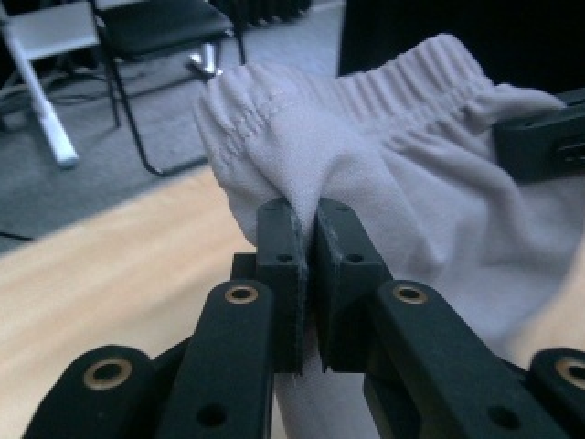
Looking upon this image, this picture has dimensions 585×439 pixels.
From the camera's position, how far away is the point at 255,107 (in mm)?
117

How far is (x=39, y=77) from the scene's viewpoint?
1782mm

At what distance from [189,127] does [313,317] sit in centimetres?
165.6

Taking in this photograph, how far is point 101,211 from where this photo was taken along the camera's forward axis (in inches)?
51.25

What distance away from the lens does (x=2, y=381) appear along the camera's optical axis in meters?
0.276

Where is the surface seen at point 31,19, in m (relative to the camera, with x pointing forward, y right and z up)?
(1.445, -1.000, 0.769)

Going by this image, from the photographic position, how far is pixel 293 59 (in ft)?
6.515

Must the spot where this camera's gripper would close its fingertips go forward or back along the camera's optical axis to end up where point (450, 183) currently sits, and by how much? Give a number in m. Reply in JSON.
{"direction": "forward", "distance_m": 0.031}

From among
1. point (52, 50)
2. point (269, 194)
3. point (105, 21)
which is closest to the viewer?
point (269, 194)

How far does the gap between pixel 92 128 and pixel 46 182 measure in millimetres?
343

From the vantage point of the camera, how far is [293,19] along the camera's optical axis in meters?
2.351

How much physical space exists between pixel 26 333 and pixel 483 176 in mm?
340

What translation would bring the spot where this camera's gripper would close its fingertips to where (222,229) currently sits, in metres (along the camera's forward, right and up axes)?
(0.273, -0.071, -0.002)

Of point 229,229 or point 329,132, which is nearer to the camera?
point 329,132

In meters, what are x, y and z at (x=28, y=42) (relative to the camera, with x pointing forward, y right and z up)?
(1.466, -1.029, 0.688)

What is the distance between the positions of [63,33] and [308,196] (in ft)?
6.026

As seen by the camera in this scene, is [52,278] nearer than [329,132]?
No

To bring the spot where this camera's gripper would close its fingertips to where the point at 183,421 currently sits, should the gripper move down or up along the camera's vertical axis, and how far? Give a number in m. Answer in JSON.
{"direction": "down", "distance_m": 0.017}

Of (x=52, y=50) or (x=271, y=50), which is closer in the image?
(x=52, y=50)

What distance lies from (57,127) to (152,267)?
153.5 centimetres

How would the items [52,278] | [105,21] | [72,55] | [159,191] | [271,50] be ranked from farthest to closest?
[271,50] > [72,55] > [105,21] > [159,191] > [52,278]

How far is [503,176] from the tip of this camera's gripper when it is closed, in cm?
8.2

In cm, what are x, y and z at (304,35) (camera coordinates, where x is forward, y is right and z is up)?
(218.7, 6.1, 101.1)

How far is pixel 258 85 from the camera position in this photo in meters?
0.122

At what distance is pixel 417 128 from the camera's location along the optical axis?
0.479 feet

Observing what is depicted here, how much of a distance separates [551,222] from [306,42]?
7.160ft

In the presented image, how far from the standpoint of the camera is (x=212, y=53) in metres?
1.878
